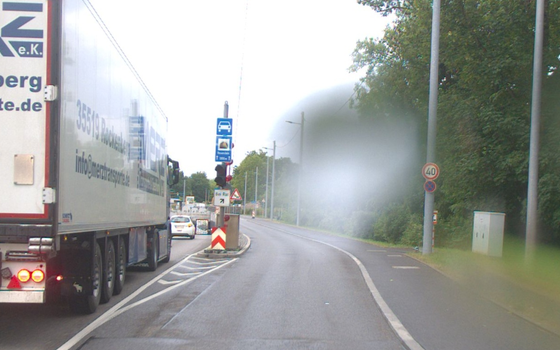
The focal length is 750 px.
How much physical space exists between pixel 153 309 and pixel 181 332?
2292 millimetres

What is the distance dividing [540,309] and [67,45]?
7809 millimetres

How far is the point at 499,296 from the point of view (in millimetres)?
13234

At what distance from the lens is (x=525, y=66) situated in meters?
33.2

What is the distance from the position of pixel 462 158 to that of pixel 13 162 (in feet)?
79.9

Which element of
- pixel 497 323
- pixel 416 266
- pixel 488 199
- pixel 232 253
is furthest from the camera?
pixel 488 199

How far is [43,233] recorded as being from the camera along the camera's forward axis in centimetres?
736

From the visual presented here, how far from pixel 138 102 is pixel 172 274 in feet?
17.1

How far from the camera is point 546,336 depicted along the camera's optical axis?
932 centimetres

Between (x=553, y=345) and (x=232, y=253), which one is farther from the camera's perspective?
(x=232, y=253)

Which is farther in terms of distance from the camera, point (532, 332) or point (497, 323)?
point (497, 323)

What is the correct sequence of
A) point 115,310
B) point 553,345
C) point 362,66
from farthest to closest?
1. point 362,66
2. point 115,310
3. point 553,345

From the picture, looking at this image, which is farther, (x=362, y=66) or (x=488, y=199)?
(x=362, y=66)

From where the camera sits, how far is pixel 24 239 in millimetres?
7268

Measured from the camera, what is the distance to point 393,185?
1928 inches

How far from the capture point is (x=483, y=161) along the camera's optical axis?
30.0 meters

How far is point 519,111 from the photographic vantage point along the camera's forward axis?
30365 mm

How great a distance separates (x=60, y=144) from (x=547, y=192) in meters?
22.7

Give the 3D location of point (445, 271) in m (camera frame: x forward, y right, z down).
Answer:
(18.98, 4.19, 2.32)

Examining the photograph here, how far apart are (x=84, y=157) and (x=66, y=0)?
1871 mm

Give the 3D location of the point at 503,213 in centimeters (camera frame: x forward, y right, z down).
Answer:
(2975, 885, 147)

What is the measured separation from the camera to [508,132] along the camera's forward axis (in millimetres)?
30308

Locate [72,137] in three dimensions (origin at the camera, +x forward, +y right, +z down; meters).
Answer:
(8.64, -2.37, -0.41)
